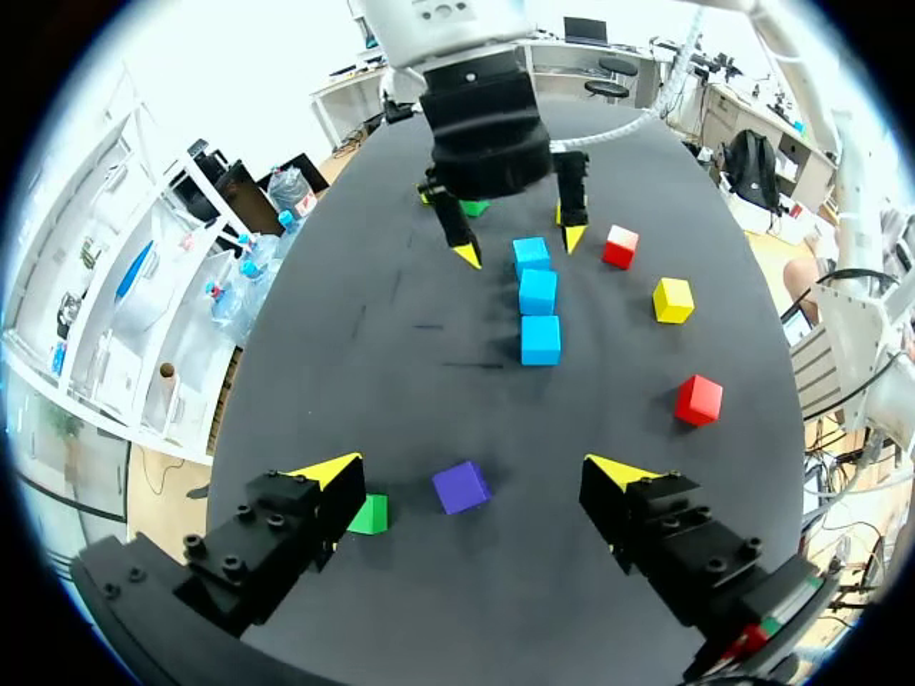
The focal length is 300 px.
1. A person stands in front of the camera, facing it. Which of their hands, right or left, is farther from the red cube near <701, 393>?
right
2. To stop the red cube near <701, 393> from being pushed sideways into the blue cube near <541, 346>, which side of the red cube near <701, 393> should a stopper go on, right or left, as the camera sees it?
left
3. Along the camera's left-right direction, which way would the yellow cube near <675, 306> have to move to get farther from the purple cube near <462, 489>: left or right?
right
4. After turning the image a quarter turn clockwise, would the yellow cube near <675, 306> sit above or below the purple cube near <462, 489>?
below
5. If you index the photo as a matrix with rows counted from the top, does the purple cube near <462, 489> sit in an earlier row than the yellow cube near <675, 306>?
no
